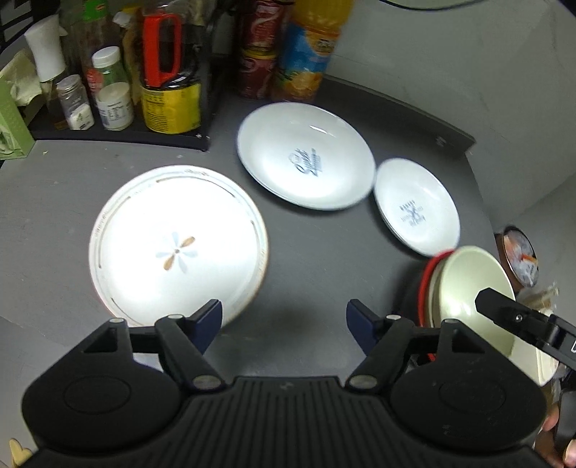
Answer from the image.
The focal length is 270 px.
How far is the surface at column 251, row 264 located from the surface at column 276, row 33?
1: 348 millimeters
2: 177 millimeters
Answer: 1
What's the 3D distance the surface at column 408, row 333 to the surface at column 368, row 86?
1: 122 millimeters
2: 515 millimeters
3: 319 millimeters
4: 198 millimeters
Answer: 2
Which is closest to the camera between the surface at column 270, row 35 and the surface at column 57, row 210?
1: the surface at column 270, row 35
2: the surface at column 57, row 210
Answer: 2
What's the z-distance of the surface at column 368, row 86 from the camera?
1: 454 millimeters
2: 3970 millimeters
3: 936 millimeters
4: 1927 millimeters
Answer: 1
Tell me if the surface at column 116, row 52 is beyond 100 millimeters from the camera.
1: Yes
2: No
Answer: 1
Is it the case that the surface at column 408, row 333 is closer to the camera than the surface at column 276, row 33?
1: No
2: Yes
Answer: 2
